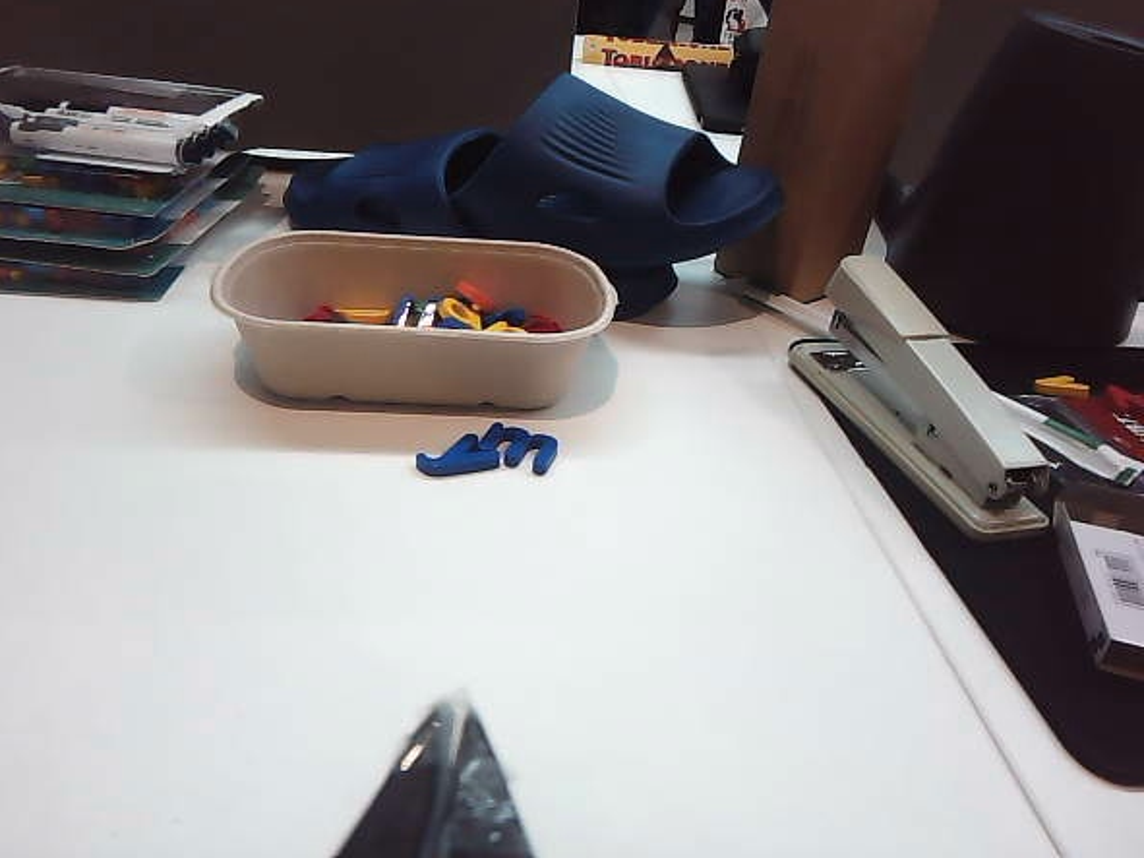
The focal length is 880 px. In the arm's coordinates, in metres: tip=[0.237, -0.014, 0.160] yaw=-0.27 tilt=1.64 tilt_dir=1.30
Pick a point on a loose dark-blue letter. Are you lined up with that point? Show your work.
Loose dark-blue letter: at (488, 448)
Spot straight below the gripper: below the image
Offset right in the image ≈ -0.009 m
Offset up in the image ≈ 0.264 m
Image right, in the arm's axes = (cos(yaw), sin(yaw)) = (cos(-0.27), sin(-0.27)) = (0.964, -0.267)
Image up, in the arm's axes = (-sin(yaw), cos(yaw)) = (0.267, 0.964)
Move = offset right · image right + offset up · image up = -0.009 · (0.964, -0.267) + 0.264 · (0.267, 0.964) = (0.062, 0.257) m
Goal = tip + move = (0.237, -0.014) + (0.062, 0.257) = (0.299, 0.243) m
Length of the move = √(0.062² + 0.257²) = 0.264 m
Lined up (within 0.02 m)? 0.264 ≥ 0.02, so no
